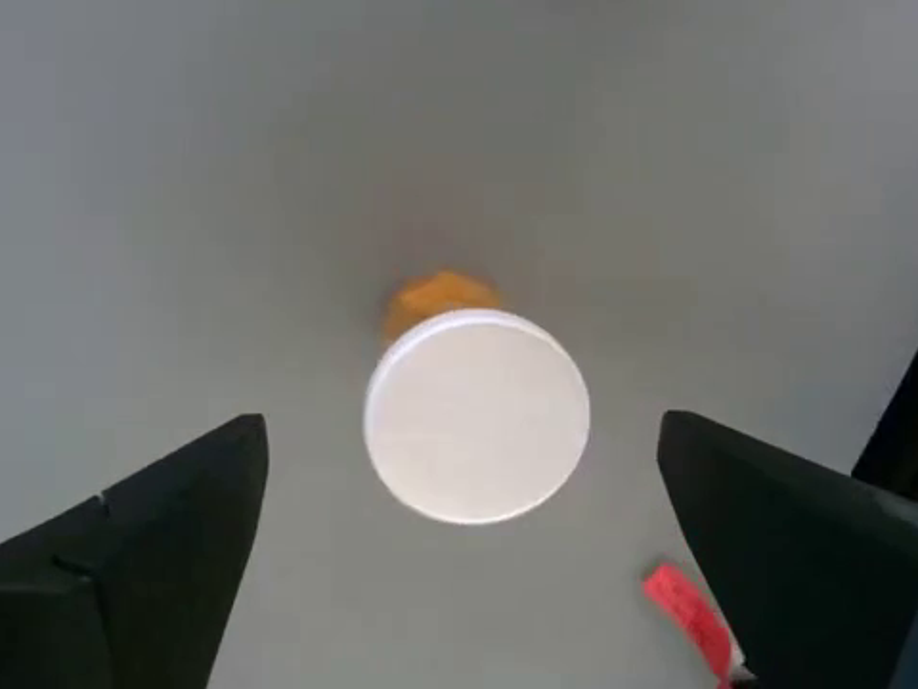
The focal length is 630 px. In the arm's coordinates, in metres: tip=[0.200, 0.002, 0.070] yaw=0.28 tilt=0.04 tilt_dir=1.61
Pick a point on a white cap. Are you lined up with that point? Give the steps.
White cap: pixel (475, 404)
Going straight down, the gripper lands at: (471, 403)
Offset right in the image ~ 0.001 m
Offset up in the image ~ 0.000 m
Image right, in the arm's axes = (cos(yaw), sin(yaw)) = (cos(0.28), sin(0.28)) = (0.961, 0.276)
Image up, in the arm's axes = (-sin(yaw), cos(yaw)) = (-0.276, 0.961)
Move = offset right * image right + offset up * image up = 0.001 * (0.961, 0.276) + 0.000 * (-0.276, 0.961) = (0.001, 0.000) m
Goal = tip + move = (0.200, 0.002) + (0.001, 0.000) = (0.201, 0.002) m
Distance to move = sqrt(0.001**2 + 0.000**2) = 0.001 m
Lined up (within 0.02 m)? 0.001 < 0.02, so yes
